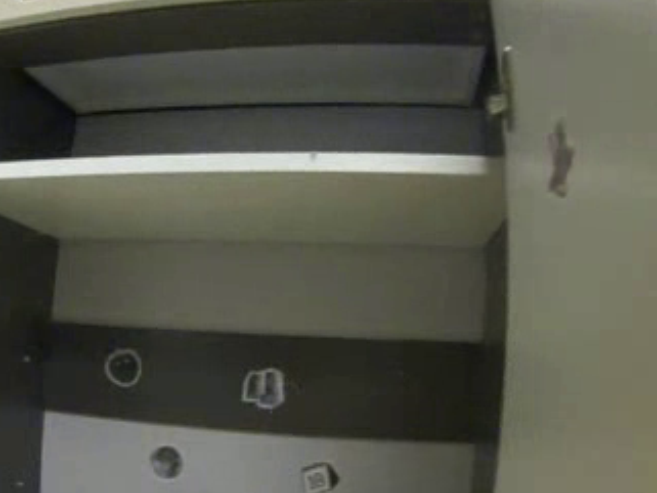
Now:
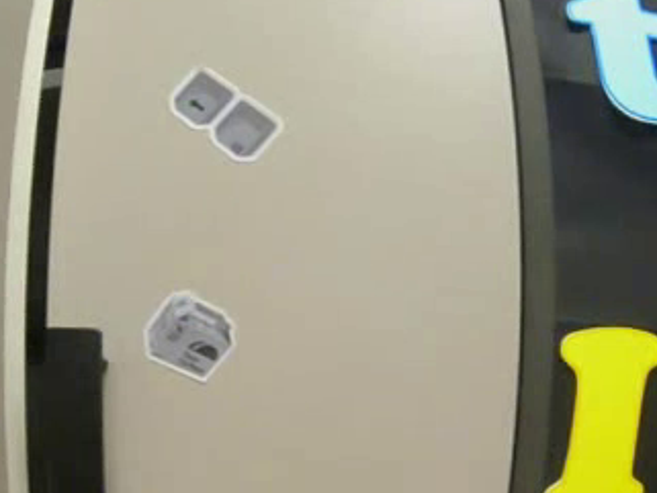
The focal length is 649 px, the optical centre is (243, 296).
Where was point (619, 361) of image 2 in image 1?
hidden
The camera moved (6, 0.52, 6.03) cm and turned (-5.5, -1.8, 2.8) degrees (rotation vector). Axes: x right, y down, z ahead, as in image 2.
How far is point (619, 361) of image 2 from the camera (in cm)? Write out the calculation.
In image 1: hidden, so can't triangulate
Depth ≈ 83.9 cm
